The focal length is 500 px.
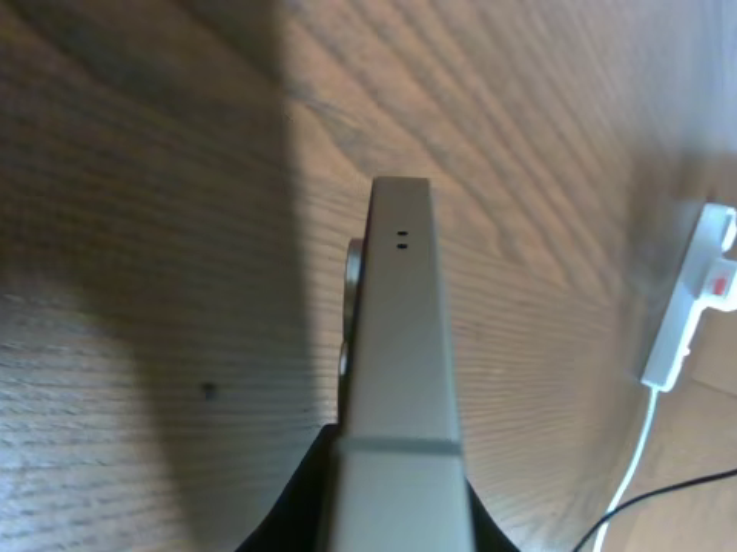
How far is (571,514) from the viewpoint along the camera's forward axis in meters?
0.474

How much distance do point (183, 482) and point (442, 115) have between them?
0.132 meters

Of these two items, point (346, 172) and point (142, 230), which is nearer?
point (142, 230)

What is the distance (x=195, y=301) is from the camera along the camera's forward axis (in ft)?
0.382

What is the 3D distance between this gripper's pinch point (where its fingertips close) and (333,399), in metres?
0.070

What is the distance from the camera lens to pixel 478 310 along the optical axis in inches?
8.55

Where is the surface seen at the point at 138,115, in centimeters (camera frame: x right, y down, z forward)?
(-4.4, -3.1, 9.6)

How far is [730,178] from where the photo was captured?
0.598 meters

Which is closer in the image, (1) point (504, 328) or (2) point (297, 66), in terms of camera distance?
(2) point (297, 66)

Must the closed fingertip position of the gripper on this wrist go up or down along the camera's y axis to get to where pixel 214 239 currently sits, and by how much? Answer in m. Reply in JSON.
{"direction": "up", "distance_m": 0.042}

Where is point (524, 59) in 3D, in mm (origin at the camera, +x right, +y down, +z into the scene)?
(60, -83, 188)

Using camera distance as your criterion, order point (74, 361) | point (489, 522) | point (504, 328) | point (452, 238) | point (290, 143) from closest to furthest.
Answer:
point (489, 522), point (74, 361), point (290, 143), point (452, 238), point (504, 328)

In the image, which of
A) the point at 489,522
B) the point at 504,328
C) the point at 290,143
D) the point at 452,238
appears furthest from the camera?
the point at 504,328

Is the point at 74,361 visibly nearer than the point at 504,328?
Yes

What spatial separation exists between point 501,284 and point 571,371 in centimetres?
15.4

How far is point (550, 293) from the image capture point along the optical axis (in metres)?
0.273

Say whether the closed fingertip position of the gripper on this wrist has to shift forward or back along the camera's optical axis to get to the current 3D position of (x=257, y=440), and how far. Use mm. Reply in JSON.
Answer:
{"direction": "forward", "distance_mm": 48}

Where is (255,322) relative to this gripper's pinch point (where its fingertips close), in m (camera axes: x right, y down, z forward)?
(-0.031, -0.022, 0.036)

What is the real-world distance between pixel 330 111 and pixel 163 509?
110 mm

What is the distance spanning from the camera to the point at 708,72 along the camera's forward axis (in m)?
0.391

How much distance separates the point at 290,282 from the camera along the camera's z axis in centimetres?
13.6

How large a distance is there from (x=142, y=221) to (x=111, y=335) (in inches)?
0.97

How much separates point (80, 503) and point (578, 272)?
0.888ft

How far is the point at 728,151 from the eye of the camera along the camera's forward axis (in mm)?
540

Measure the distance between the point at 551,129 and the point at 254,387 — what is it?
0.170 metres

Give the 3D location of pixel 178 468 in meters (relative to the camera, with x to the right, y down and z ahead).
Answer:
(-0.048, 0.048, 0.126)

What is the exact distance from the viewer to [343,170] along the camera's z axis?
0.138 metres
